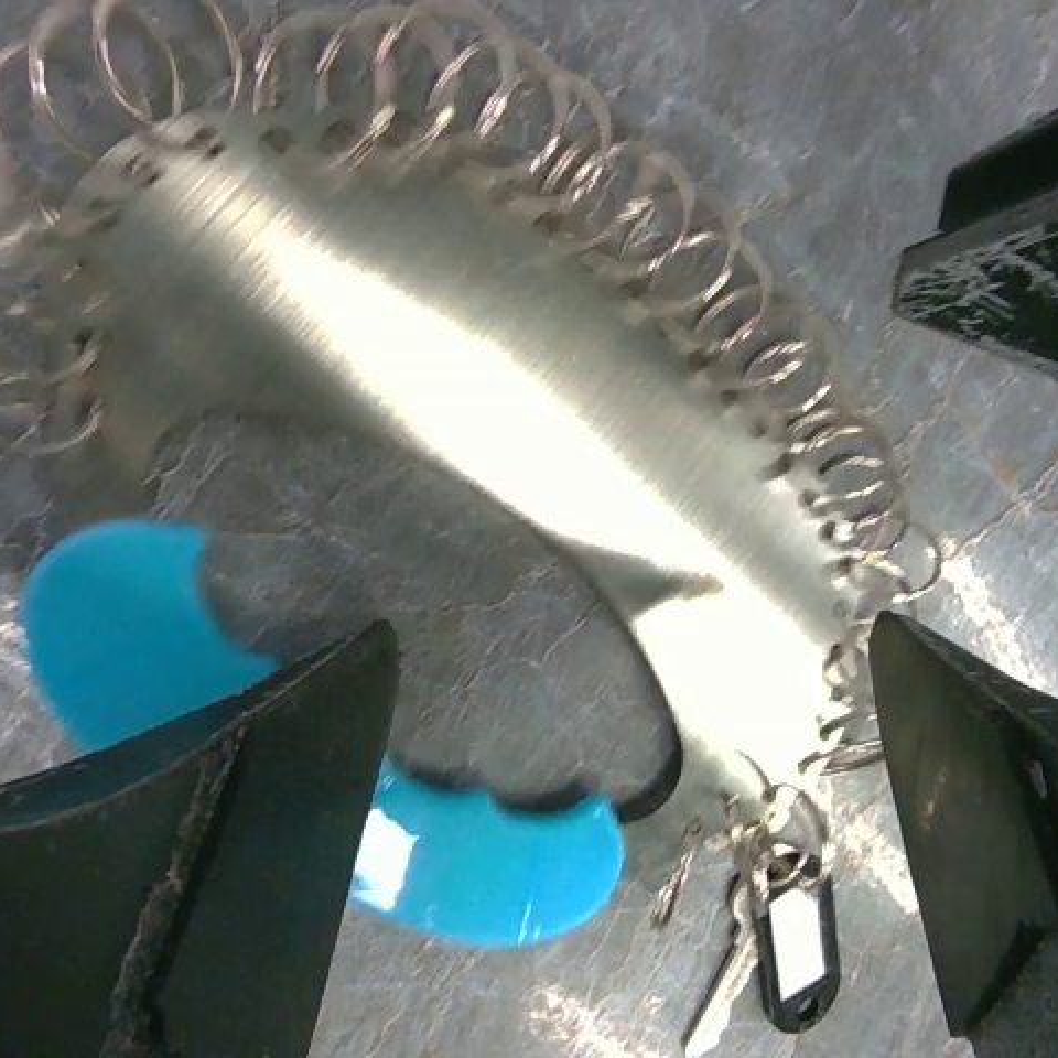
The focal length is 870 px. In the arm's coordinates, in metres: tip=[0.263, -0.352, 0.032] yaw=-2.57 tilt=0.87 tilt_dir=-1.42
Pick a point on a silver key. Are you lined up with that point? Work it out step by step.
Silver key: pixel (713, 1015)
Going straight down, the gripper lands at: (584, 617)
Offset right in the picture ≈ 0.033 m
Offset up in the picture ≈ -0.097 m
Picture right, in the arm's axes = (cos(yaw), sin(yaw)) = (cos(-2.57), sin(-2.57)) = (-0.841, -0.541)
Picture up, in the arm's axes = (-sin(yaw), cos(yaw)) = (0.541, -0.841)
Move = offset right × picture right + offset up × picture up = 0.033 × (-0.841, -0.541) + (-0.097) × (0.541, -0.841) = (-0.080, 0.064) m
New position = tip + move = (0.263, -0.352) + (-0.080, 0.064) = (0.183, -0.288) m
Length of the move = √((-0.080)² + 0.064²) = 0.102 m
Lined up (within 0.02 m)? 0.102 ≥ 0.02, so no
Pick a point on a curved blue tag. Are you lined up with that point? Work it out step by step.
Curved blue tag: pixel (131, 651)
Going straight down, the gripper lands at: (584, 617)
Offset right in the picture ≈ -0.076 m
Offset up in the picture ≈ 0.004 m
Picture right, in the arm's axes = (cos(yaw), sin(yaw)) = (cos(-2.57), sin(-2.57)) = (-0.841, -0.541)
Picture up, in the arm's axes = (-sin(yaw), cos(yaw)) = (0.541, -0.841)
Move = offset right × picture right + offset up × picture up = -0.076 × (-0.841, -0.541) + 0.004 × (0.541, -0.841) = (0.066, 0.038) m
New position = tip + move = (0.263, -0.352) + (0.066, 0.038) = (0.329, -0.314) m
Length of the move = √(0.066² + 0.038²) = 0.076 m
Lined up (within 0.02 m)? 0.076 ≥ 0.02, so no
